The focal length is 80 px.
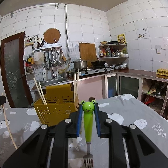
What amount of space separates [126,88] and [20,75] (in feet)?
6.883

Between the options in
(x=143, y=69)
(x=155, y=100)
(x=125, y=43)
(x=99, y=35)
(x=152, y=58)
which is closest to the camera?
(x=155, y=100)

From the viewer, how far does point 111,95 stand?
1562mm

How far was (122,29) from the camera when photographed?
1.542 meters

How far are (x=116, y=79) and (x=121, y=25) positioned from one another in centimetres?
149.7

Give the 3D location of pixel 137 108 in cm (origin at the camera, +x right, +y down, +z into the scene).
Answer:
(26.1, 12.1, 30.9)

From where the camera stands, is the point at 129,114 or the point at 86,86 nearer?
the point at 129,114

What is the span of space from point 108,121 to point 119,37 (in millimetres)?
2302

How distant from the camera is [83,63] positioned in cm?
132.7

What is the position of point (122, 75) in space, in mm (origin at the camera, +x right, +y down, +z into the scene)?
(730, -168, 1361)

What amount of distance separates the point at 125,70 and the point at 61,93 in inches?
64.53

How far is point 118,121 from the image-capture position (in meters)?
0.269

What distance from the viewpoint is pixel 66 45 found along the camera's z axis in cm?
150.4

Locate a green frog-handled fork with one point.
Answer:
(88,124)

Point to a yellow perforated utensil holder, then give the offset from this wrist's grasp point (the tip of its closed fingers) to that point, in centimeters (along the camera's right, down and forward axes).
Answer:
(56, 107), offset (-8.9, 3.1, 9.2)

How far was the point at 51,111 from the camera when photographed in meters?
0.226

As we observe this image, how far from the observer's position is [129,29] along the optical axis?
137.5 cm

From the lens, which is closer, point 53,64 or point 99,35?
point 53,64

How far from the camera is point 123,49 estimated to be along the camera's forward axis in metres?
1.716
